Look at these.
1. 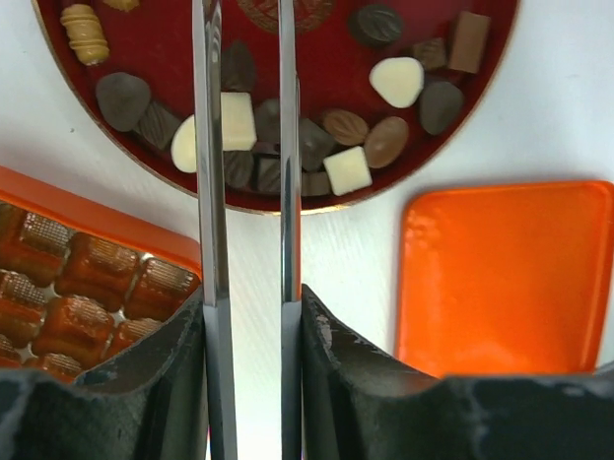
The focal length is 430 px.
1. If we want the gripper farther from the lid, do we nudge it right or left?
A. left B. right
A.
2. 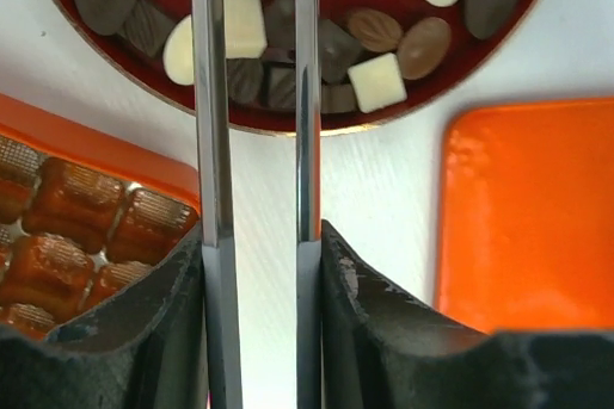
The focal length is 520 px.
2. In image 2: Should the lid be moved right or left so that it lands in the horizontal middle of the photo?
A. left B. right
A.
